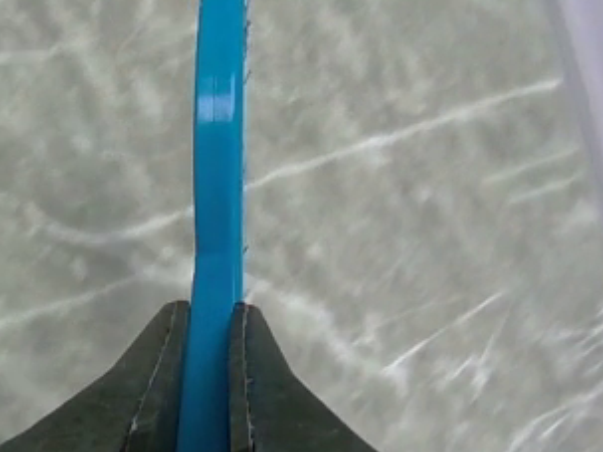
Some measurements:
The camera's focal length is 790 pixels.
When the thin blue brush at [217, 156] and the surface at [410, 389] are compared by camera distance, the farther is the surface at [410, 389].
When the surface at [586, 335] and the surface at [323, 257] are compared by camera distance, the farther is the surface at [586, 335].
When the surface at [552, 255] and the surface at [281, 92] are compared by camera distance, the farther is the surface at [552, 255].
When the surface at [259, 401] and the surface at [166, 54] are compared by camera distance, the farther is the surface at [166, 54].
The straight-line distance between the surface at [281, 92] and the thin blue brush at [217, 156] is 9.4 in.
